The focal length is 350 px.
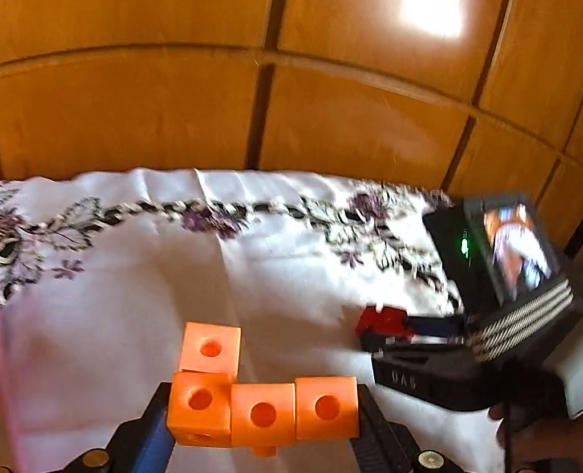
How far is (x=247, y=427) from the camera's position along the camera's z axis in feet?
0.30

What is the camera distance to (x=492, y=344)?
0.14m

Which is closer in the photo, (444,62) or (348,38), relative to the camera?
(348,38)

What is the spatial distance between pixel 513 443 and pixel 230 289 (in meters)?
0.23

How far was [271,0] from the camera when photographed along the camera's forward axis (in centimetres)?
38.1

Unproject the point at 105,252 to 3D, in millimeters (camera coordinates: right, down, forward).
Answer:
(-161, 9, 276)

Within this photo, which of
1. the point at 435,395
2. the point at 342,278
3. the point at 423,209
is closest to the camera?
the point at 435,395

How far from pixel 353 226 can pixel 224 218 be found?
0.491 feet

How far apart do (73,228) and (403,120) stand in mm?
502

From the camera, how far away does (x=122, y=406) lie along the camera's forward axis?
6.75 inches

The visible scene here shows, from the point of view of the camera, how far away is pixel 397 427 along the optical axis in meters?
0.08

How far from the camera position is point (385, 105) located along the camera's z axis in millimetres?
519

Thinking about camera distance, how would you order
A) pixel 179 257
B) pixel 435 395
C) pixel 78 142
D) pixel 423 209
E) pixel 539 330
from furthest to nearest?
pixel 423 209, pixel 78 142, pixel 179 257, pixel 435 395, pixel 539 330

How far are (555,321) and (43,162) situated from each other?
56.4 cm

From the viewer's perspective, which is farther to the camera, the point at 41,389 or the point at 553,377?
the point at 41,389

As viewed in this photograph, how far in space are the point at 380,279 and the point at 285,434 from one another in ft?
0.86

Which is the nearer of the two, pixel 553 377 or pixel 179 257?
pixel 553 377

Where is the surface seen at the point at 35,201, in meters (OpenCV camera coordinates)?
(-0.286, -0.054, 0.322)

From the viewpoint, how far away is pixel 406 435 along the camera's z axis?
7.9cm

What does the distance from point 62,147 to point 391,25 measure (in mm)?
497

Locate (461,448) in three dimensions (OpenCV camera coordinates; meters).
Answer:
(0.126, 0.143, 0.195)

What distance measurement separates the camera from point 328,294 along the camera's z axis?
301mm

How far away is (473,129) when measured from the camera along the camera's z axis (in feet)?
1.94
